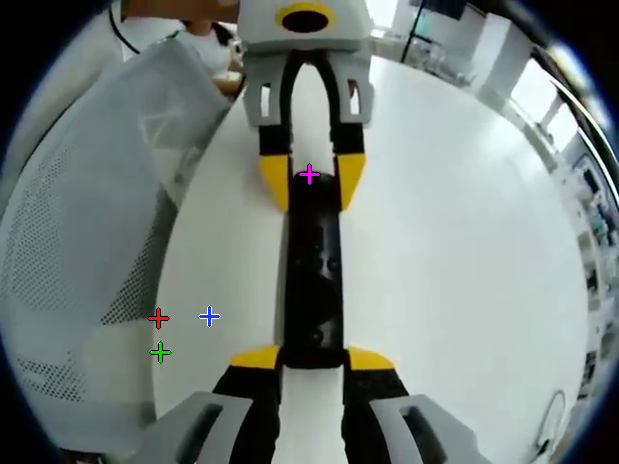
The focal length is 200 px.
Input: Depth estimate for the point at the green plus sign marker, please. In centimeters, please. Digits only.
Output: 11.0
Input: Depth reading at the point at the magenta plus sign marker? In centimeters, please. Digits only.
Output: 15.5
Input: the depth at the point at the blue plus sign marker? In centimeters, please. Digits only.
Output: 12.6
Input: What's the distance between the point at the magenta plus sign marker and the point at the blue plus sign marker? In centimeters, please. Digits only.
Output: 13.1
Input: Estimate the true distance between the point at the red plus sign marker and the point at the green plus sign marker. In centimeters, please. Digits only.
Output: 2.7
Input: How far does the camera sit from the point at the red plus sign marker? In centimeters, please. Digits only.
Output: 12.0
